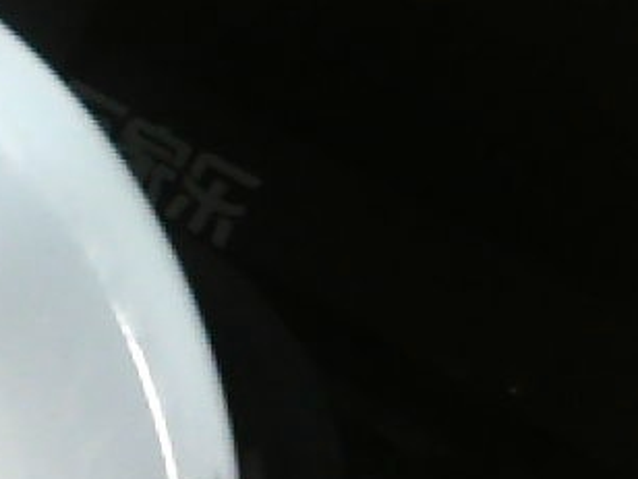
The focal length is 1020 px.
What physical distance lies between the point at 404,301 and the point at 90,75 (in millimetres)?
75

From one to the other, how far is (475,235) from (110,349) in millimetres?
78

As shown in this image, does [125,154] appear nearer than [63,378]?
No

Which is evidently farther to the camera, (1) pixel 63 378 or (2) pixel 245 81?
(2) pixel 245 81

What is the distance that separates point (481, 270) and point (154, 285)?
75 mm

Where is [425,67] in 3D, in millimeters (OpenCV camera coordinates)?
(19, -31, 187)

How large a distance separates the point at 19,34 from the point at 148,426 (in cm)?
10.8

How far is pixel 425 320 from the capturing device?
178 mm

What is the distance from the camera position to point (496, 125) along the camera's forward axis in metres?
0.183

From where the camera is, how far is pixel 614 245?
6.98 inches

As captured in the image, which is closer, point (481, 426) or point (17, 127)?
point (17, 127)

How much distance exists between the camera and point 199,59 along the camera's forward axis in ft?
0.633

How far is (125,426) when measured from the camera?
0.123 metres

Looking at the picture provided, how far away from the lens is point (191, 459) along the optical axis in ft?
0.382

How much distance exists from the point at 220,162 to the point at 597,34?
0.226 feet

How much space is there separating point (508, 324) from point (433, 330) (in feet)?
0.040

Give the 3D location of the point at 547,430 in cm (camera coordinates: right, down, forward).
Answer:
(3.7, 3.1, 17.2)

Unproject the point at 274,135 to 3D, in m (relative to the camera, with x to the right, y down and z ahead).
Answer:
(-0.008, -0.019, 0.188)

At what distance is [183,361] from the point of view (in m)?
0.118

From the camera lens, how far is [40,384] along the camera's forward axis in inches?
5.03

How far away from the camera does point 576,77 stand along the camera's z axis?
0.601ft
